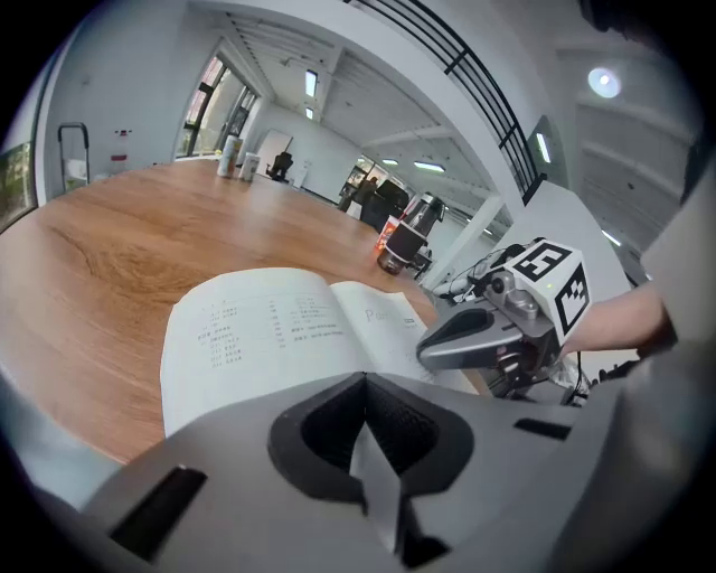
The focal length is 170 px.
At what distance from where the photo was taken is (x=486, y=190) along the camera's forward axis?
2921mm

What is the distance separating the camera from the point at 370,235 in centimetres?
78.5

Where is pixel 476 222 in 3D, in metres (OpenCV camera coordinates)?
(2.155, -1.254, 2.710)

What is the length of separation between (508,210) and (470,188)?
115.4cm

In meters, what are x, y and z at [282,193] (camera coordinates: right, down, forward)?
(-0.330, -0.400, 0.614)

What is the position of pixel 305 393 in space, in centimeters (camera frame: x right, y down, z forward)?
(-2.8, 5.3, 7.4)

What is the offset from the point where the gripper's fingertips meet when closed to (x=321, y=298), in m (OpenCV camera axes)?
(-0.053, -0.042, 0.076)

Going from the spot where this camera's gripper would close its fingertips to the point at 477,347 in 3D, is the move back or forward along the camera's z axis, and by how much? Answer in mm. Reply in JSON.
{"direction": "forward", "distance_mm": 27}

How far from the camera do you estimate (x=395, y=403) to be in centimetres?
7.4

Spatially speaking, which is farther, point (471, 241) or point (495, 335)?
point (471, 241)

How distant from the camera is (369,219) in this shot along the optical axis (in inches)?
57.20

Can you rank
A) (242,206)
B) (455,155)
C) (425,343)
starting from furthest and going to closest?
1. (455,155)
2. (242,206)
3. (425,343)

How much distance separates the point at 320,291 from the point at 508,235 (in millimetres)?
4242

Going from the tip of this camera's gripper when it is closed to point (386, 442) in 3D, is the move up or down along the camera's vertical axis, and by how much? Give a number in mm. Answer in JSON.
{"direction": "down", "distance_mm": 36}

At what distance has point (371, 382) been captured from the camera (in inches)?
3.68

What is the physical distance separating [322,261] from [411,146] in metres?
4.652

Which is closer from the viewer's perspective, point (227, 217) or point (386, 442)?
point (386, 442)

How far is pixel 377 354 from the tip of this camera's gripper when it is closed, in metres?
0.057

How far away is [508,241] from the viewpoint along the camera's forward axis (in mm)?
2802

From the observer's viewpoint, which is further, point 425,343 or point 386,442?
point 425,343

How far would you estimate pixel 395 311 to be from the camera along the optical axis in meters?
0.259

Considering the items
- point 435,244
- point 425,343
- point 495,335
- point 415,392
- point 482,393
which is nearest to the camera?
point 415,392

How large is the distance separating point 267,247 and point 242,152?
22.538 feet

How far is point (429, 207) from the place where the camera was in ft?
1.322

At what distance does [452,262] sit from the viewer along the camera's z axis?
3.020 m

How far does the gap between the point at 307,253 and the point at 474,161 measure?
3152 mm

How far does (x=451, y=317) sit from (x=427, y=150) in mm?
4450
